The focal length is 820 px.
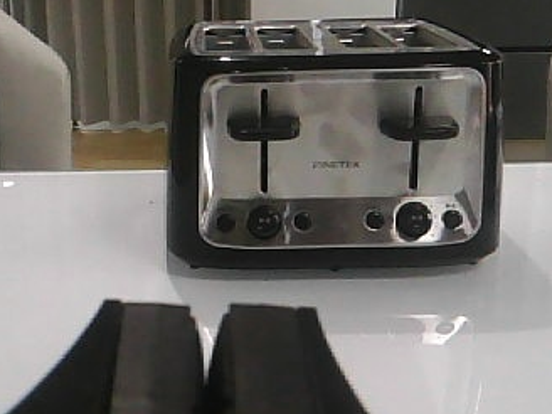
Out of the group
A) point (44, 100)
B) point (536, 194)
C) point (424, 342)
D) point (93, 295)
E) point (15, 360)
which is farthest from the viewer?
point (44, 100)

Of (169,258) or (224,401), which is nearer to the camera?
(224,401)

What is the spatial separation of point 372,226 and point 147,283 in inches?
7.11

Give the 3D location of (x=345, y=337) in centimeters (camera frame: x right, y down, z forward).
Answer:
(4.7, 8.8, 56.6)

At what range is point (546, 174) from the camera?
3.041ft

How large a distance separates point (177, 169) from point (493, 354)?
25.7 cm

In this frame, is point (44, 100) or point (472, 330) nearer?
point (472, 330)

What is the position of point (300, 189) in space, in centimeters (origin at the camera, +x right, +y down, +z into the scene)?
(1.9, -1.4, 63.7)

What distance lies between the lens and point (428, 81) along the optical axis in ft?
2.045

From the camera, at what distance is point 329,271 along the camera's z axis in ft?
2.188

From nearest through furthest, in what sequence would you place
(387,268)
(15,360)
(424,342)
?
(15,360) < (424,342) < (387,268)

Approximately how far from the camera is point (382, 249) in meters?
0.647

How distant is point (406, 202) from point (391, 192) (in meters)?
0.014

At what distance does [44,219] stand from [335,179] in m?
0.302

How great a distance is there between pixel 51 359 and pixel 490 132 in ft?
1.183

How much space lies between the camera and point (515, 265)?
0.690 metres

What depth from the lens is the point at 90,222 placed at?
0.767m

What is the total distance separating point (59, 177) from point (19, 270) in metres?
0.256

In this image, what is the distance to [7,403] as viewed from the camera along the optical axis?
48.1 centimetres

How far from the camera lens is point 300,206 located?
641 millimetres

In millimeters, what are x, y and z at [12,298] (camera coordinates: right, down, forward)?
(-198, 69, 611)

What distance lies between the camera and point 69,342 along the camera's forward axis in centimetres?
55.3

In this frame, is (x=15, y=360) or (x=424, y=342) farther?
(x=424, y=342)
